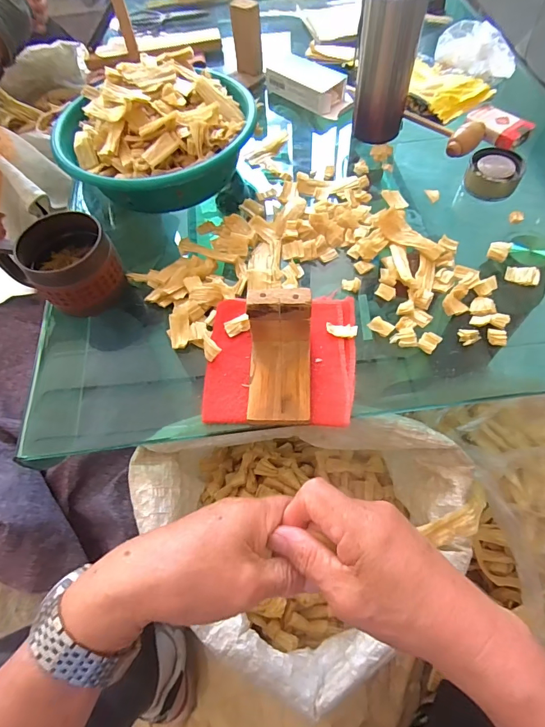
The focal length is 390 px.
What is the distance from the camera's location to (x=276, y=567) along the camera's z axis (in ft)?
0.84

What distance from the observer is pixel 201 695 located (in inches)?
23.88

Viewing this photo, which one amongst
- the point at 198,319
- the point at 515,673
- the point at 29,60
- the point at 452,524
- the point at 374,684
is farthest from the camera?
the point at 29,60

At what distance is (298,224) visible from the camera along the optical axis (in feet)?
1.64

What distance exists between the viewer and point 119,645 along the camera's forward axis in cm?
21.7

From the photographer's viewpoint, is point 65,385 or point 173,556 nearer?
point 173,556

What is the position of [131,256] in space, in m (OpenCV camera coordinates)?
(-0.359, -0.271, 1.000)

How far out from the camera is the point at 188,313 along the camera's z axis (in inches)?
17.71

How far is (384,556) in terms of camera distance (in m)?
0.23

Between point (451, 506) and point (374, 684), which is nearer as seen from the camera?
point (451, 506)

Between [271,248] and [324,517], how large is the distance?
0.35 m

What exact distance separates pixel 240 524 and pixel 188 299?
292 mm

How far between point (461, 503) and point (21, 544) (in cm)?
54.3

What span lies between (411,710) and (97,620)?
605mm

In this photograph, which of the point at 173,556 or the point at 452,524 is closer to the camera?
the point at 173,556

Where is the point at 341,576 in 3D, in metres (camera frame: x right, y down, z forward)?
(0.042, 0.128, 0.237)

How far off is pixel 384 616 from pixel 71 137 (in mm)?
640

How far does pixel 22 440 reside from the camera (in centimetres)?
40.6

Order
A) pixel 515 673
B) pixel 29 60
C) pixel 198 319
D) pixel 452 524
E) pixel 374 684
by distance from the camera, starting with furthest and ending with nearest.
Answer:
pixel 29 60, pixel 374 684, pixel 198 319, pixel 452 524, pixel 515 673

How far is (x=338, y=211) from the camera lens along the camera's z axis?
1.673 ft

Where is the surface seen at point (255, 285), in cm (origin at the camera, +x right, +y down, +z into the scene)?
(-2.0, -9.3, 46.9)

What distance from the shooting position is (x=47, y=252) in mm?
470

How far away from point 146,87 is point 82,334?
340mm
